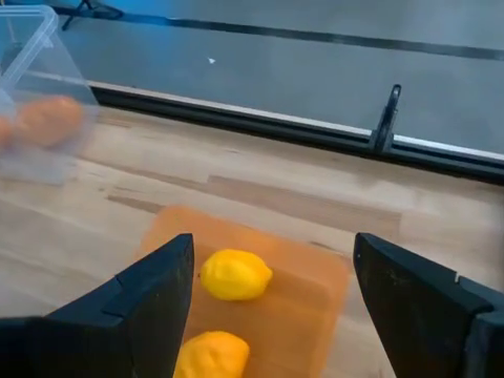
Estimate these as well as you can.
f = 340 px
Align with the yellow lemon at pixel (236, 274): left or right?
(1) right
(2) left
2
does the orange bin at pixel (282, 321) fall within 10 cm of gripper tips
(1) Yes
(2) No
2
In the tool frame, what's the up-or-down component of the offset to the yellow lemon at pixel (236, 274) from the tool axis?
(1) 13 cm down
(2) 13 cm up
1
